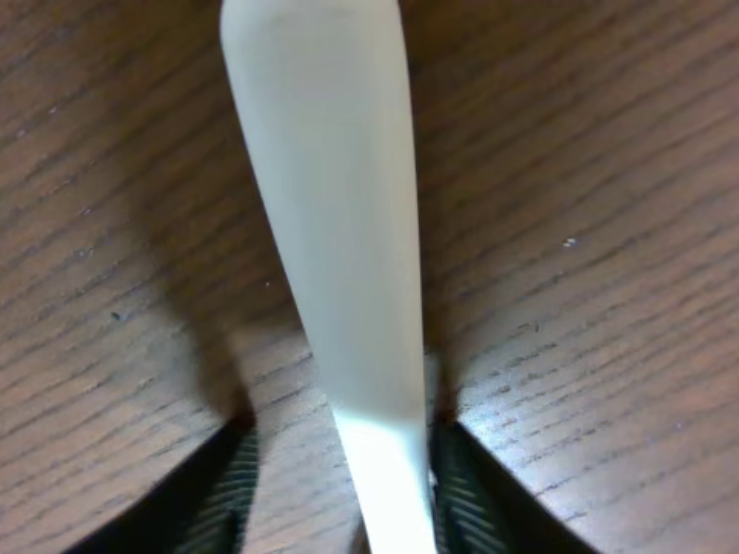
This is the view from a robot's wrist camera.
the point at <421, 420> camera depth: 0.09m.
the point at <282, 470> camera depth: 0.10m.
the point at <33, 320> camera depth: 0.08m.
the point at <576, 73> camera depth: 0.07m.
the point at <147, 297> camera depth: 0.08m.
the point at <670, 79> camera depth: 0.07m.
